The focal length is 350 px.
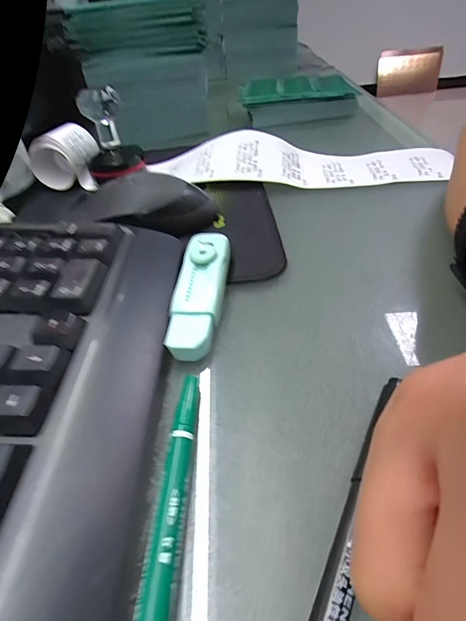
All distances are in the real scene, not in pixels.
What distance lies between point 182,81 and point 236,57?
1.099 feet

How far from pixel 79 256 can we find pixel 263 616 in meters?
0.591

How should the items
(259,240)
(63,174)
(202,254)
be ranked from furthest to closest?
(63,174)
(259,240)
(202,254)

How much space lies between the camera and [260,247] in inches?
9.27

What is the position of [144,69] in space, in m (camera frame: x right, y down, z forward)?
(-0.099, -0.268, 0.390)

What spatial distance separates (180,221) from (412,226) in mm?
196

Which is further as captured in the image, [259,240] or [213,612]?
[213,612]

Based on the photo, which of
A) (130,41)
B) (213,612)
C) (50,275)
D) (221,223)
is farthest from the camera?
(213,612)

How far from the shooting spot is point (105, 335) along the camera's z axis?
0.160m

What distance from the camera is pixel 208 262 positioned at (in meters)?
0.200

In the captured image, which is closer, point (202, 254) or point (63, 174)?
point (202, 254)

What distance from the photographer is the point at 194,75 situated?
39.2 centimetres

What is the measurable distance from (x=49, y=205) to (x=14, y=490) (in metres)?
0.280

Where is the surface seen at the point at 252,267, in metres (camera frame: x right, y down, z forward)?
(0.013, -0.027, 0.224)

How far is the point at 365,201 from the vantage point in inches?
11.72

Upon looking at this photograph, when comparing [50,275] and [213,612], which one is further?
[213,612]

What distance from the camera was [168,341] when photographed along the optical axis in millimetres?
168

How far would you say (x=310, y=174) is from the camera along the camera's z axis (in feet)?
1.015

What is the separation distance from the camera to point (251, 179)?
298 mm

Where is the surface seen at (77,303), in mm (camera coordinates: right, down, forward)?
(-73, -3, 165)

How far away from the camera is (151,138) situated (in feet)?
1.404

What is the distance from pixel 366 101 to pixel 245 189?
0.891 feet

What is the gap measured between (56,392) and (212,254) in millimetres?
108
